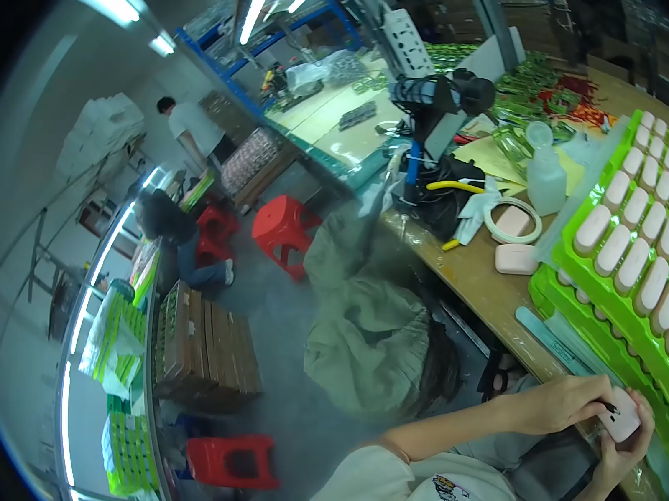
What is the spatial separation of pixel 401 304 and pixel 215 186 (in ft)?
12.803

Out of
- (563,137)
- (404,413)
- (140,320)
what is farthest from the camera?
(140,320)

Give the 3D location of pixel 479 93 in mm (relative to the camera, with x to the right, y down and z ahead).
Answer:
(210, -241, 289)

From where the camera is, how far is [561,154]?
319 mm

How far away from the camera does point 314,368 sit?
0.825m

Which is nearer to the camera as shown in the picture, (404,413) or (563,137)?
(563,137)

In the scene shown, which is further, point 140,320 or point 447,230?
point 140,320

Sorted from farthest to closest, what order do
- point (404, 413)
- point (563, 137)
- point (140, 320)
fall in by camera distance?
point (140, 320), point (404, 413), point (563, 137)

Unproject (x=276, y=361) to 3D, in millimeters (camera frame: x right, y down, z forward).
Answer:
(-392, 714, 1536)

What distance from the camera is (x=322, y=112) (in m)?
1.079

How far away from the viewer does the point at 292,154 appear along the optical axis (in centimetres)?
170.8

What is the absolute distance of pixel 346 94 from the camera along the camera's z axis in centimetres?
105.6

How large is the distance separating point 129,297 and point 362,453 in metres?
1.908

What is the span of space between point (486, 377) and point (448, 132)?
714 mm

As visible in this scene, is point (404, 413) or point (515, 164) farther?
point (404, 413)

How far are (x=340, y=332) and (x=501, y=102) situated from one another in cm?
81.6

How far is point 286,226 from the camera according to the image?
4.780ft

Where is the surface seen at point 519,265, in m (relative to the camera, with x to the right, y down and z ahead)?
(0.243, 0.018, 0.277)

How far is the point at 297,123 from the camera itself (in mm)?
1173

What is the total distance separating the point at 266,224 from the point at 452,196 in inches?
50.05

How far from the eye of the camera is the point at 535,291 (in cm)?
24.5

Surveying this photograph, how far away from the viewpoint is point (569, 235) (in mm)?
179

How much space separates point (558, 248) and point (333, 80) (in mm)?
1294
